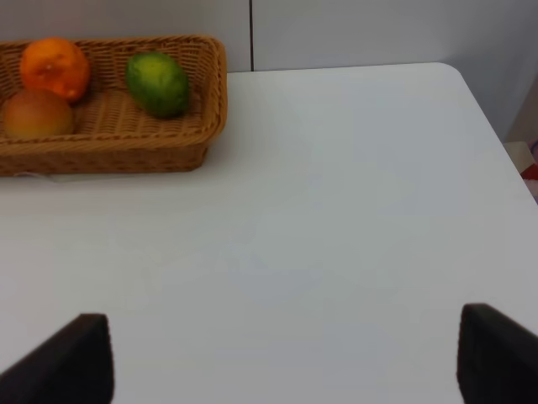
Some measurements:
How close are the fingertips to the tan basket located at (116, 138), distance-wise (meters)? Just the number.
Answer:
0.401
